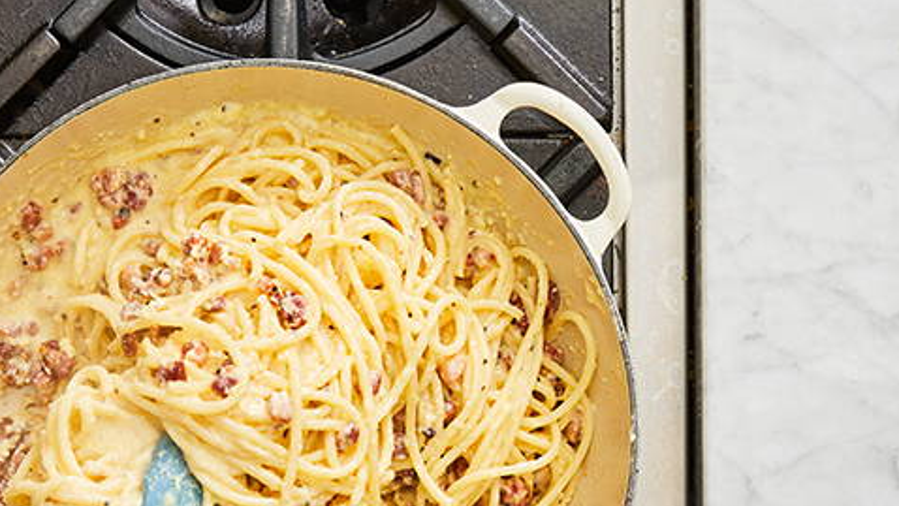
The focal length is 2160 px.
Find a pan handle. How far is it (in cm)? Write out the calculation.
Location: (578, 126)
Endpoints: (504, 87), (627, 213)
Span in pixels = √((627 − 504)² + (213 − 87)²) = 176 px
Actual span ≈ 7.2 cm
Distance from the camera = focal length × actual span / span in pixels = 2160 × 7.2 / 176 = 88.4 cm
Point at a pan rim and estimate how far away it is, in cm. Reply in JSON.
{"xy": [602, 292], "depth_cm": 87.3}
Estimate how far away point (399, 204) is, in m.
0.91
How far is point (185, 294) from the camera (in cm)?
88.2
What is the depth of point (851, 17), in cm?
95.7
